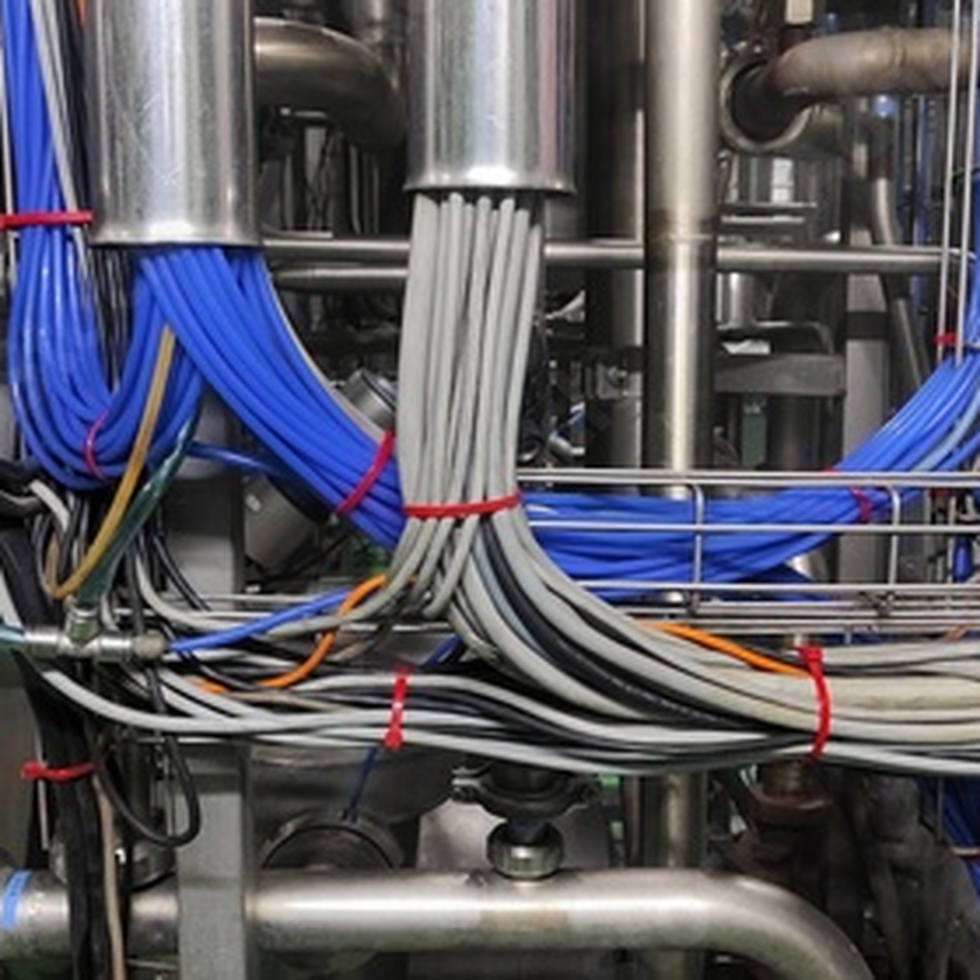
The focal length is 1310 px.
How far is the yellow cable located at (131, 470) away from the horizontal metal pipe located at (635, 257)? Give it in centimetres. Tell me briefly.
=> Somewhere around 37.7 cm.
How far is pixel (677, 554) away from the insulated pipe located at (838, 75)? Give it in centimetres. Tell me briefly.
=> Somewhere around 44.6 cm.
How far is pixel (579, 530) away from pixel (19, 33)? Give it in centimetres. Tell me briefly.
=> Somewhere around 37.2 cm.
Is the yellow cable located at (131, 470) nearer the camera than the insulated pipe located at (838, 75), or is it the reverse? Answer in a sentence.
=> The yellow cable is closer to the camera.
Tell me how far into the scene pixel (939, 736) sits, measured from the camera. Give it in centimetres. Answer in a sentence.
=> The depth is 64.8 cm.
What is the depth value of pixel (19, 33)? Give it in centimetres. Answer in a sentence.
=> It's about 63.9 cm away.
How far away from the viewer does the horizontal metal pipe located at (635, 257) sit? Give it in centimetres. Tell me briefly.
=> 85.2 cm.
